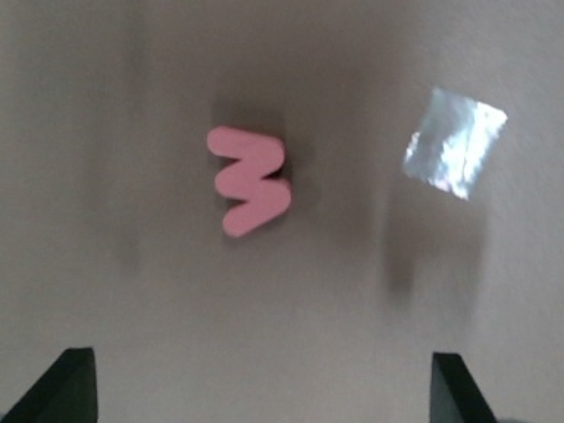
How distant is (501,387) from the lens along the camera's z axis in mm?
200

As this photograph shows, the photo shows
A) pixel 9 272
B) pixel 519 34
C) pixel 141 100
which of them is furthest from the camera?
pixel 9 272

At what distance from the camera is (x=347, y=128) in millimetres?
184

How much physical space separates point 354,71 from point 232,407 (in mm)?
129

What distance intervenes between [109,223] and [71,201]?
0.016 m

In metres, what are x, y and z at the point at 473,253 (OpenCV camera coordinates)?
(0.064, 0.014, 0.189)

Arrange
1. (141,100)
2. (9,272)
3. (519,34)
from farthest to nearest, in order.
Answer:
(9,272) > (141,100) > (519,34)

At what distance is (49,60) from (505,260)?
0.550 ft

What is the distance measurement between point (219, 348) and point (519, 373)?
4.14 inches

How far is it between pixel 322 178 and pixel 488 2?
77 millimetres

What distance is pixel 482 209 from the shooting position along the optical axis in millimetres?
185

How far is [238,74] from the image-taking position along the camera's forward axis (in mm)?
184

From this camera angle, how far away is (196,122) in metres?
0.190

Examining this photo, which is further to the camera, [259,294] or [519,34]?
[259,294]

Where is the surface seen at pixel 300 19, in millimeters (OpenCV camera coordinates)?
(6, -61, 177)

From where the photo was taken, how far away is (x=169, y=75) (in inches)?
7.38

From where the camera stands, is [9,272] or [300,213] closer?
[300,213]

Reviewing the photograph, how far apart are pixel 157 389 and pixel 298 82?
0.124m

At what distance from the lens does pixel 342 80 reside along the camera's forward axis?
180 millimetres

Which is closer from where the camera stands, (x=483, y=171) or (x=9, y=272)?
(x=483, y=171)

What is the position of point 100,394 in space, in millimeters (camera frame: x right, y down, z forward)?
(-67, 68, 222)

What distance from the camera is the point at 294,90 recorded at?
183 millimetres

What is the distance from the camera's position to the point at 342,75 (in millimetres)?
180
